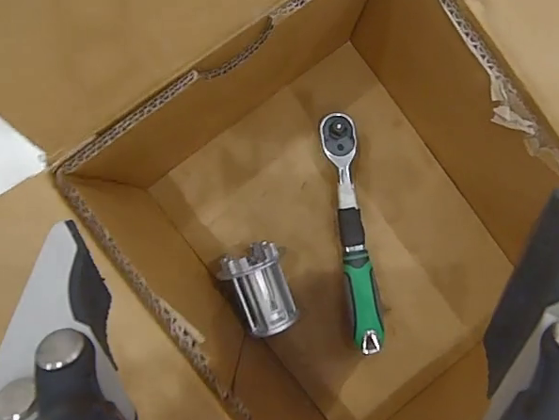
Q: To stop the ratchet from being pushed sideways into the metal socket, which side of the ratchet should a stopper go on, left or right, as the camera sees it?
A: left
Q: Panning a tight window horizontally from the ratchet toward the metal socket: is that a pan to the left or right?
A: left
